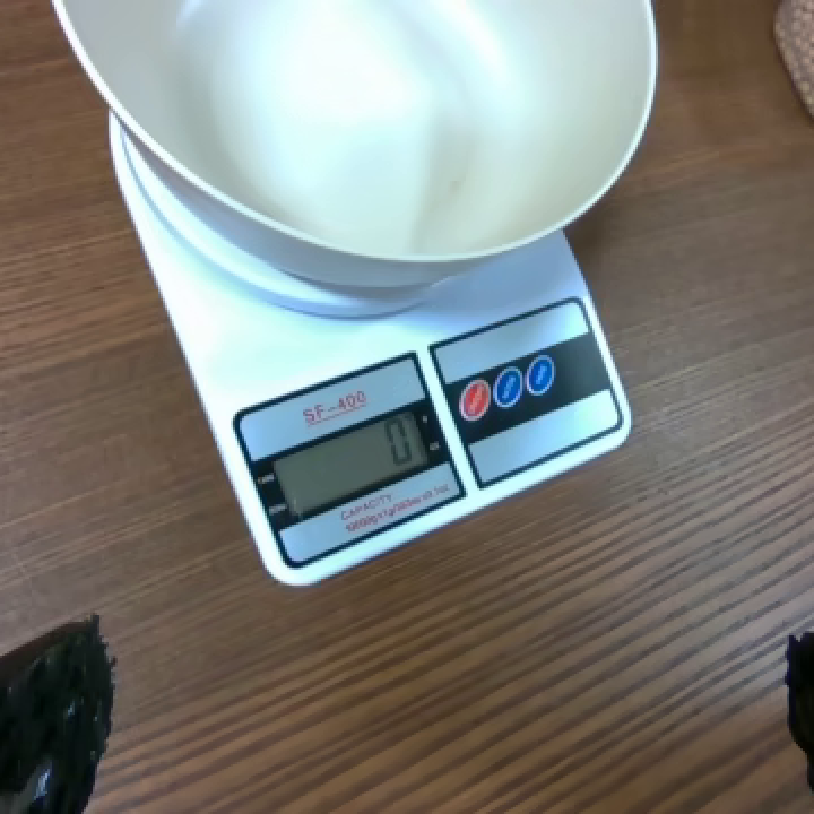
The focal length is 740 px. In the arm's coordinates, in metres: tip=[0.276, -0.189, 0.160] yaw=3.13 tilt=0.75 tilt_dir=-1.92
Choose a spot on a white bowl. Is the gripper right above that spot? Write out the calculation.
White bowl: at (387, 136)
Spot straight below the gripper: (318, 617)
Gap right in the image ~ 0.010 m
Gap up in the image ~ 0.166 m
Image right, in the arm's axes = (cos(yaw), sin(yaw)) = (cos(3.13), sin(3.13)) = (-1.000, 0.012)
Image up, in the arm's axes = (-sin(yaw), cos(yaw)) = (-0.012, -1.000)
Move = gap right * image right + gap up * image up = 0.010 * (-1.000, 0.012) + 0.166 * (-0.012, -1.000) = (-0.012, -0.166) m
Target = tip + move = (0.276, -0.189) + (-0.012, -0.166) = (0.264, -0.355) m
Length of the move = sqrt((-0.012)**2 + (-0.166)**2) = 0.166 m
Lined up (within 0.02 m)? 0.166 >= 0.02, so no
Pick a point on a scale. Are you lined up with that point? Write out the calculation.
Scale: at (403, 403)
Spot straight below the gripper: (318, 617)
Gap right in the image ~ 0.023 m
Gap up in the image ~ 0.074 m
Image right, in the arm's axes = (cos(yaw), sin(yaw)) = (cos(3.13), sin(3.13)) = (-1.000, 0.012)
Image up, in the arm's axes = (-sin(yaw), cos(yaw)) = (-0.012, -1.000)
Move = gap right * image right + gap up * image up = 0.023 * (-1.000, 0.012) + 0.074 * (-0.012, -1.000) = (-0.024, -0.074) m
Target = tip + move = (0.276, -0.189) + (-0.024, -0.074) = (0.252, -0.263) m
Length of the move = sqrt((-0.024)**2 + (-0.074)**2) = 0.078 m
Lined up (within 0.02 m)? 0.078 >= 0.02, so no
